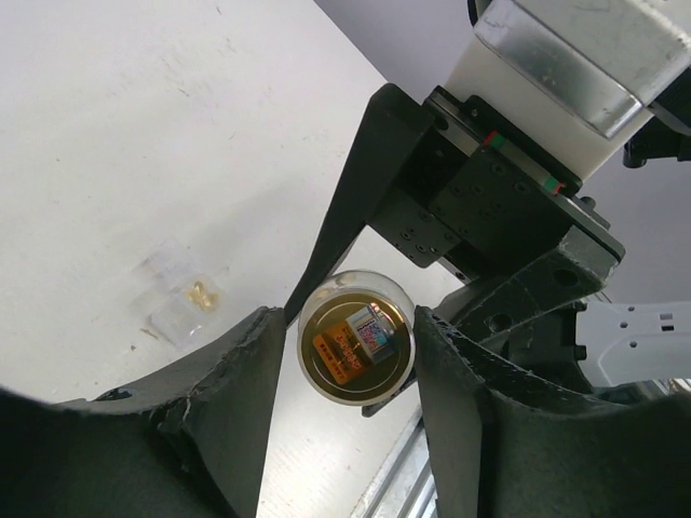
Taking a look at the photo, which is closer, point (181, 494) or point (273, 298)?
point (181, 494)

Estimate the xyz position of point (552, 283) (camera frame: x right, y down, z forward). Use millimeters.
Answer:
(71, 7, 146)

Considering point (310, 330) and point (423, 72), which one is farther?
point (423, 72)

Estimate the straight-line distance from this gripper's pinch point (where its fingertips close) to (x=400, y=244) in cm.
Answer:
8.5

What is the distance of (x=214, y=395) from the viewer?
72 mm

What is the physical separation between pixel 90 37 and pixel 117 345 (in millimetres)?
321

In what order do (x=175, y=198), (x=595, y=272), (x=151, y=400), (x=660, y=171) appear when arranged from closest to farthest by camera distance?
1. (x=151, y=400)
2. (x=595, y=272)
3. (x=175, y=198)
4. (x=660, y=171)

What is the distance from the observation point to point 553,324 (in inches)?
15.18

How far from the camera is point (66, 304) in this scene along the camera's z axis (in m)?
0.327

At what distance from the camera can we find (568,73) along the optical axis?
0.093m

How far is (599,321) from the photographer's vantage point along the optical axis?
0.362 m

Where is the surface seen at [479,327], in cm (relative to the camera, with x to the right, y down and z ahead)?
(5.4, 2.6, 16.9)

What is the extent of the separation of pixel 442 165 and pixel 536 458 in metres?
0.140

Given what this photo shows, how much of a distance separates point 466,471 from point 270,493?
0.320 meters

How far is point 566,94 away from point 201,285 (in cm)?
34.5

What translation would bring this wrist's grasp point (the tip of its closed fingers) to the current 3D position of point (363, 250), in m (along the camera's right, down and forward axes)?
(0.020, -0.032, 0.335)

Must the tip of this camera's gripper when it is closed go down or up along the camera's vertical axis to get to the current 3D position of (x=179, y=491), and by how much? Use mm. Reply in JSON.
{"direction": "down", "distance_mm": 17}

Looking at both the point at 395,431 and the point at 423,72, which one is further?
the point at 423,72

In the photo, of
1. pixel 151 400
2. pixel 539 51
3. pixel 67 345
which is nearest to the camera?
pixel 151 400

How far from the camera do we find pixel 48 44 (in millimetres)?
403

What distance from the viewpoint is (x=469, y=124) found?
14.9 cm

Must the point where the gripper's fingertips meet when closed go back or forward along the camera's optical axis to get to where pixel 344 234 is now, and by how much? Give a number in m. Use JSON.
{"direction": "forward", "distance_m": 0.025}

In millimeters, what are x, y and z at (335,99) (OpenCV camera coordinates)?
(-14, -218, 562)

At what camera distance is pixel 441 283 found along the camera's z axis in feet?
1.720

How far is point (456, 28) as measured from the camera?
0.579 metres

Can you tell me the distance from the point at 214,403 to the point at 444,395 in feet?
0.161

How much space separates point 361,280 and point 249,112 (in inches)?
15.58
